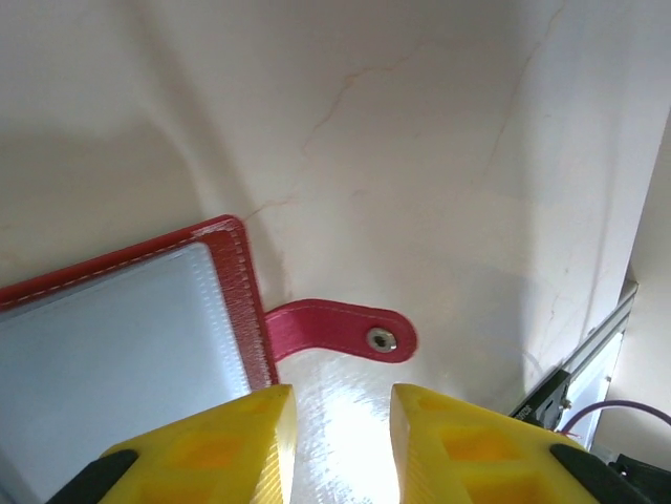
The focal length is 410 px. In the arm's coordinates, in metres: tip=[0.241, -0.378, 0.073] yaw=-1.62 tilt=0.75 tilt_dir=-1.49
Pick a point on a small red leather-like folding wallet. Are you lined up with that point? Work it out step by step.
Small red leather-like folding wallet: pixel (141, 336)
Where the gripper would land if lowered vertically: (241, 329)
Error right in the picture ≈ -0.028 m
Error up in the picture ≈ 0.010 m
Picture right, in the arm's axes = (cos(yaw), sin(yaw)) = (cos(-1.62), sin(-1.62)) = (-0.049, -0.999)
Picture up, in the arm's axes = (-sin(yaw), cos(yaw)) = (0.999, -0.049)
Move = error right × picture right + error up × picture up = -0.028 × (-0.049, -0.999) + 0.010 × (0.999, -0.049) = (0.011, 0.027) m
Target = tip + move = (0.241, -0.378) + (0.011, 0.027) = (0.252, -0.351) m
Length of the move = √(0.011² + 0.027²) = 0.029 m
Lined up (within 0.02 m)? 0.029 ≥ 0.02, so no
